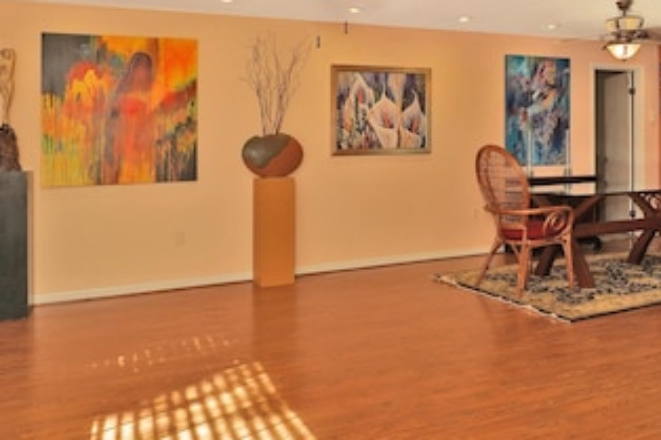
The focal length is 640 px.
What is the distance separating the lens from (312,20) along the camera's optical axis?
5.85 metres

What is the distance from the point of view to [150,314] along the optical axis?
479 cm

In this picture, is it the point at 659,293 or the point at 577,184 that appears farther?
the point at 577,184

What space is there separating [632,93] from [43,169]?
642cm

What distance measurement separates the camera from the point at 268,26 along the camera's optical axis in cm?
570

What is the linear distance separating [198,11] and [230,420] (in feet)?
12.2

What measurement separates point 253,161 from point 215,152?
380 millimetres

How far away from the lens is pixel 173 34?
5.40 metres

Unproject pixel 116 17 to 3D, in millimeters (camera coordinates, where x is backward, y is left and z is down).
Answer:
(-5252, 1722, -1658)

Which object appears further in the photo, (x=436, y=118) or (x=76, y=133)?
(x=436, y=118)

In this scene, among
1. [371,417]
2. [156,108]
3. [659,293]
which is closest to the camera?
[371,417]

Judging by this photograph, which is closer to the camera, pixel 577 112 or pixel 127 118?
pixel 127 118

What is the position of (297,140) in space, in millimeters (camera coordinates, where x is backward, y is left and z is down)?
(-5889, 286, -751)

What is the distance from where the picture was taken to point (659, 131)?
7374mm

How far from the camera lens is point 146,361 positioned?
375 cm

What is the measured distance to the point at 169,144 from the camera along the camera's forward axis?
5.47 metres

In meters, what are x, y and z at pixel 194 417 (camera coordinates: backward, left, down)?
(-2.92, 0.57, 0.84)

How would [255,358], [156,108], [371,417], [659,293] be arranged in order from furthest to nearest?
[156,108] → [659,293] → [255,358] → [371,417]

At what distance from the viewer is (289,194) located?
5.54m

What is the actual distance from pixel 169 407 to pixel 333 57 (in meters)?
3.83

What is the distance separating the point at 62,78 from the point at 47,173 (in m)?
0.75

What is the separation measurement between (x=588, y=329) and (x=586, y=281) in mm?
1048

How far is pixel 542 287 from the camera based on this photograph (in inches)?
194
